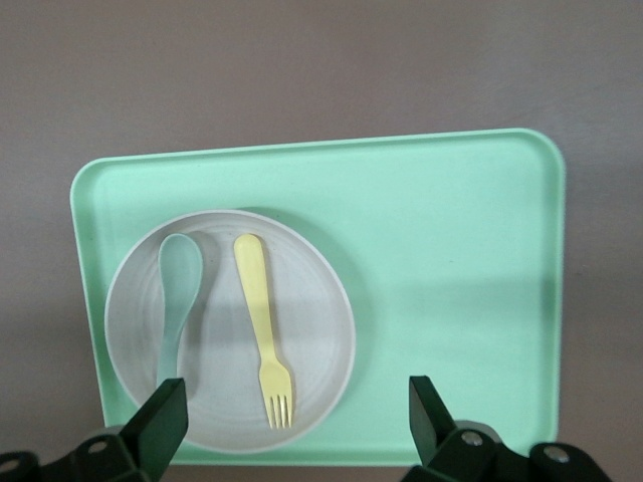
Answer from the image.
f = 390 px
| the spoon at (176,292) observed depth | 31.4 cm |
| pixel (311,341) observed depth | 31.7 cm |
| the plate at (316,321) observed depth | 31.4 cm |
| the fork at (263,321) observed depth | 31.1 cm |
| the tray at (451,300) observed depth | 30.5 cm |
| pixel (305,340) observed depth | 31.7 cm |
